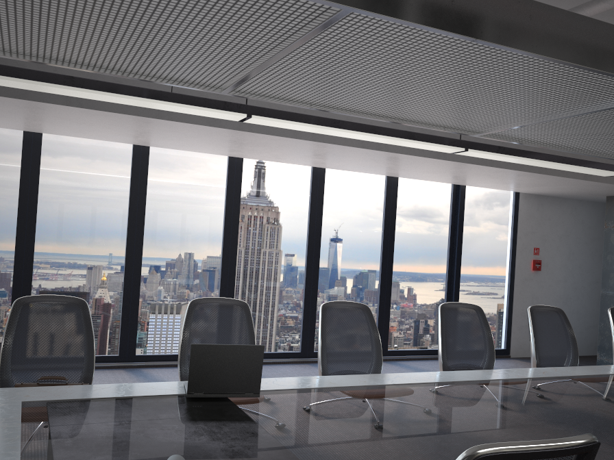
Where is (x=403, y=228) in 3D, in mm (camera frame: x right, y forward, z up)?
(1376, 8618, 14)

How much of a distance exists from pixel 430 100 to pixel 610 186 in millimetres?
5767

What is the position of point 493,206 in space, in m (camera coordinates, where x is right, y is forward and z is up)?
(2.82, 9.22, 0.36)

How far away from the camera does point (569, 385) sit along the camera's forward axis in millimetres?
3911

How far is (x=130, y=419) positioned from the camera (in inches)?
103

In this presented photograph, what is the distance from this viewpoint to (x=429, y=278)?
28.9 ft

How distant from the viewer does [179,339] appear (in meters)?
7.28

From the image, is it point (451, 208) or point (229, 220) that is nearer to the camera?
point (229, 220)

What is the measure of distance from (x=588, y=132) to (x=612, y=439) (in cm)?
175

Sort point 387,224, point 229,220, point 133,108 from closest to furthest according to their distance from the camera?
1. point 133,108
2. point 229,220
3. point 387,224

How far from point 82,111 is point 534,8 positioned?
3.96m

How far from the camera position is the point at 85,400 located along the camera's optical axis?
9.43ft

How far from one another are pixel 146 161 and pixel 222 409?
4767 mm

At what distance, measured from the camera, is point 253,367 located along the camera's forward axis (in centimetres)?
306

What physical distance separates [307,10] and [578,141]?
2547mm

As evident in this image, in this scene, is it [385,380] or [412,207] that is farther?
[412,207]

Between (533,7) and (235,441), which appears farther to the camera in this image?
(235,441)

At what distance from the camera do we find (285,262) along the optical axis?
25.8 feet

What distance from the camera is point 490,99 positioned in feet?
9.74

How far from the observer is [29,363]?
10.8 feet

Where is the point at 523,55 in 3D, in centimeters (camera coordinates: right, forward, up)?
(82, 229, 66)

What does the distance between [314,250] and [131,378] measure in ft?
9.26

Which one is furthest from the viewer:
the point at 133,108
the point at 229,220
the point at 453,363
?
the point at 229,220
